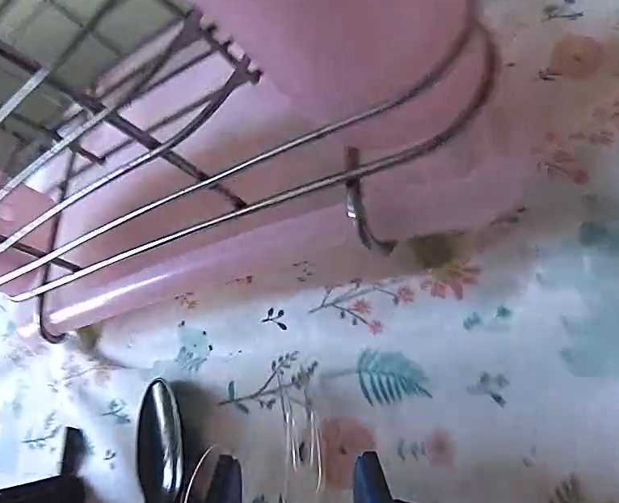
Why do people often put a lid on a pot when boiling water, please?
A lid keeps heat in, so the water boils sooner.
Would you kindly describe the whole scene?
A metal wire rack with pink plastic parts stands on a surface covered in a pale floral pattern of leaves and flowers. A shiny metal spoon lies in front of it, and dark gripper tips show at the bottom edge.
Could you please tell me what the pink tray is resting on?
A floral-patterned cloth
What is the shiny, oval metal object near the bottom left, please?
A spoon
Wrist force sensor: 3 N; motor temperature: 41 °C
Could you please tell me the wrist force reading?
3 N
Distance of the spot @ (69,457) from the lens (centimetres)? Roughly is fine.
21 cm
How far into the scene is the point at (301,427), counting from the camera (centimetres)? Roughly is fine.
16 cm
